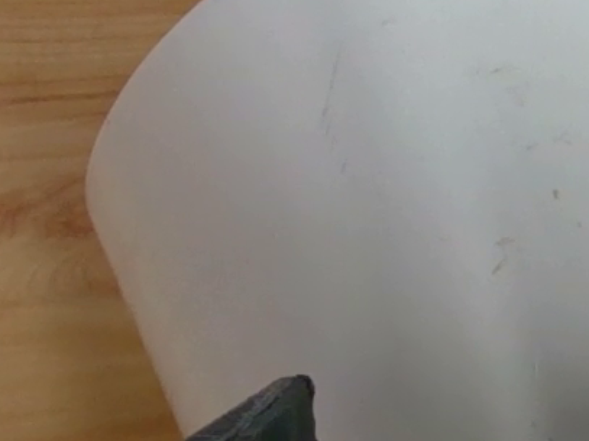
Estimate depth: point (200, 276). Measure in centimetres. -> 17.4 centimetres
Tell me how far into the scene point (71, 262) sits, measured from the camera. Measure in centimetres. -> 36.4 centimetres
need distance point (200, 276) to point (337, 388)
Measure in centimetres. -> 3.3 centimetres
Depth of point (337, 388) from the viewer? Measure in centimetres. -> 15.8 centimetres
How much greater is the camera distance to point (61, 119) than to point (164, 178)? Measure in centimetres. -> 20.5 centimetres
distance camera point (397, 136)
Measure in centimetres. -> 15.0 centimetres
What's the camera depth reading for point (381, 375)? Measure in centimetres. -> 15.2 centimetres
